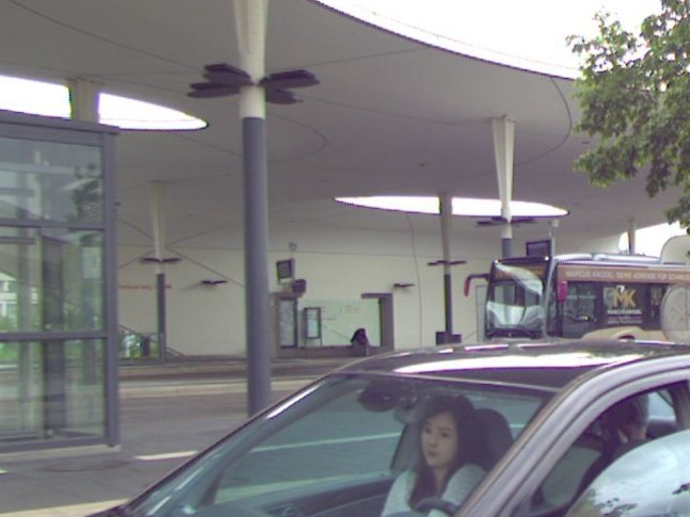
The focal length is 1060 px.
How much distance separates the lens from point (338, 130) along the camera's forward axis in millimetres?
31546

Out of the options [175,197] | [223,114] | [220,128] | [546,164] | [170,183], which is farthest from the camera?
[175,197]

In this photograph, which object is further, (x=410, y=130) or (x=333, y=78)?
(x=410, y=130)

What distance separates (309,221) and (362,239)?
4.03 meters

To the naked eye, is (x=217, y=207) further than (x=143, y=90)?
Yes

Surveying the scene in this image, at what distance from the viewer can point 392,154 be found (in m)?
35.4

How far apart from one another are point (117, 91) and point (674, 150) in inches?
588

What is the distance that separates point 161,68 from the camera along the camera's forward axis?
24.8m

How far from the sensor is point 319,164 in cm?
3738

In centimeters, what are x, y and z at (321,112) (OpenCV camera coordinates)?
(-53, -376, 2911)

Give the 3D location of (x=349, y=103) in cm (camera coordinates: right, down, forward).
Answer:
(20, -386, 2802)

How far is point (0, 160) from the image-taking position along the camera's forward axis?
10846 millimetres

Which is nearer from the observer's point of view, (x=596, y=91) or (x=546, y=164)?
(x=596, y=91)

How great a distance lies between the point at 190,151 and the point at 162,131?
169cm

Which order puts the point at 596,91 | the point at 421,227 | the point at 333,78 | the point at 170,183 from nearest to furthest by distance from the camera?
the point at 596,91, the point at 333,78, the point at 170,183, the point at 421,227

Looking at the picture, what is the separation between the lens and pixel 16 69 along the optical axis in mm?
25070

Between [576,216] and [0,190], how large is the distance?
46743 millimetres

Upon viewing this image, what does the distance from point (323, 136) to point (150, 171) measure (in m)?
8.52

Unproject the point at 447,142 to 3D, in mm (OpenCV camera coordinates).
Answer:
(3256, -3518, 33288)

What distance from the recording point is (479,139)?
1296 inches

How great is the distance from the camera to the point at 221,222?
5215 cm

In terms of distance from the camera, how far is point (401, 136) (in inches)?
1281

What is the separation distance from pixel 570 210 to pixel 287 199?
1696cm
